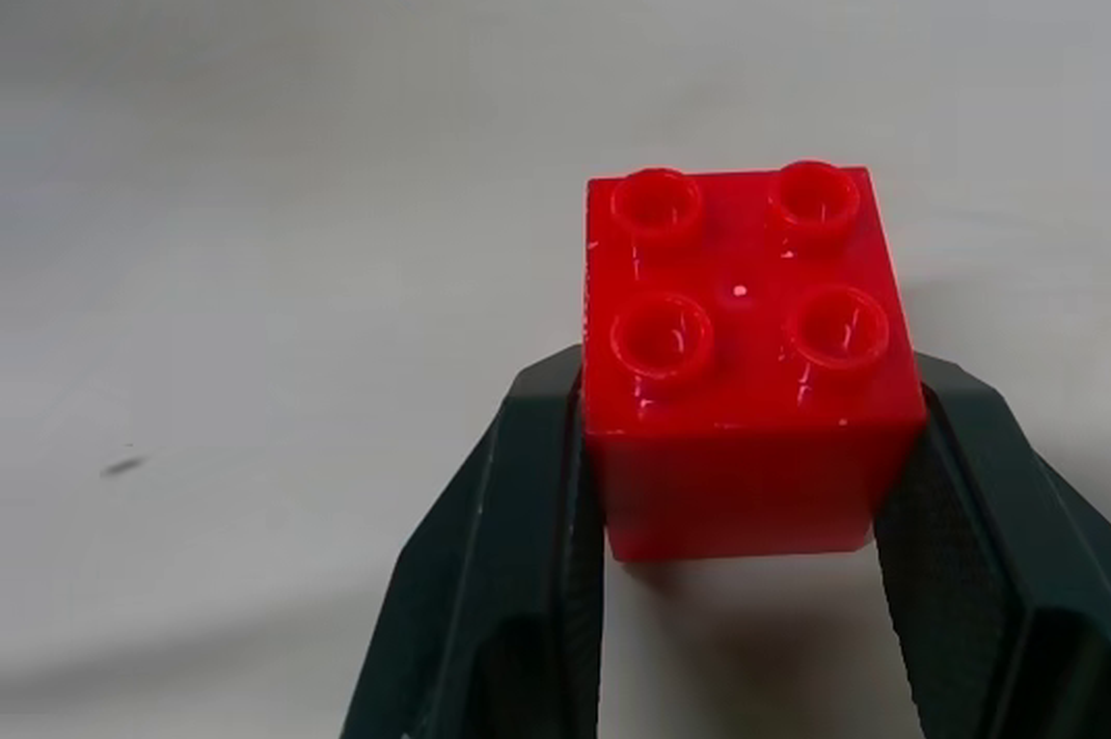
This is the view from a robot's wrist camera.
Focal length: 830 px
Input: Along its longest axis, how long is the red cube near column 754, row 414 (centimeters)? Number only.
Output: 4.2
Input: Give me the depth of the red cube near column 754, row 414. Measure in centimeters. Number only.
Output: 7.2
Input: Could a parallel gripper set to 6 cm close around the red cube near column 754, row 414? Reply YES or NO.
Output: YES
